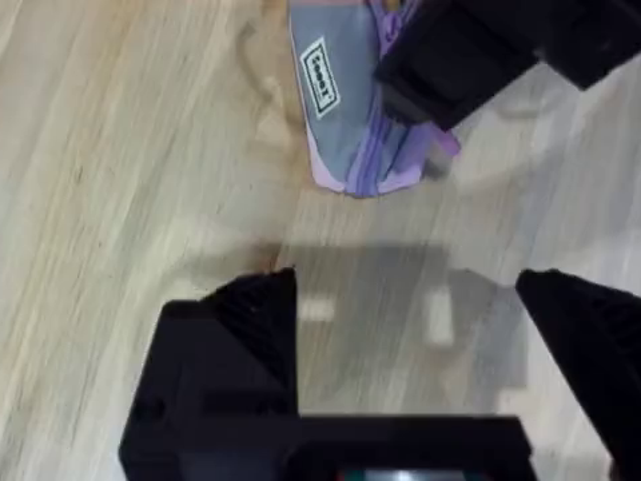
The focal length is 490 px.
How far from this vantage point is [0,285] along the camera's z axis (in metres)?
0.317

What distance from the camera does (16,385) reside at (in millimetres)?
310

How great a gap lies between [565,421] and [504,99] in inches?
8.25

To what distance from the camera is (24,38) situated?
33.5cm

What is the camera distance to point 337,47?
0.867 ft

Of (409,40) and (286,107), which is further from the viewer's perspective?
(286,107)

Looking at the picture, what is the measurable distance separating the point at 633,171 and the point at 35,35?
1.366 feet

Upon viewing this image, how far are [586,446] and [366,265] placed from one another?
175 mm

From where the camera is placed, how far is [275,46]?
0.334 meters

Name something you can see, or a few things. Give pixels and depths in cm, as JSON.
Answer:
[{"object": "bag", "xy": [341, 120], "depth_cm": 27.0}]

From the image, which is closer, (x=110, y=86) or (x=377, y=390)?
(x=377, y=390)

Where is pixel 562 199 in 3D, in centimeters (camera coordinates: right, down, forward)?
(15.7, -2.6, 32.4)

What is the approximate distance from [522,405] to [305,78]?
0.793 ft

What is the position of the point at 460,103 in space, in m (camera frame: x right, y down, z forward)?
(0.049, -0.048, 0.173)

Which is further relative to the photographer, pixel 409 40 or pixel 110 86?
pixel 110 86

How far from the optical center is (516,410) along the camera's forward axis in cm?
30.9

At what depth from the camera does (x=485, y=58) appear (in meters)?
0.158

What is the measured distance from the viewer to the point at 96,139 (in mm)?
328
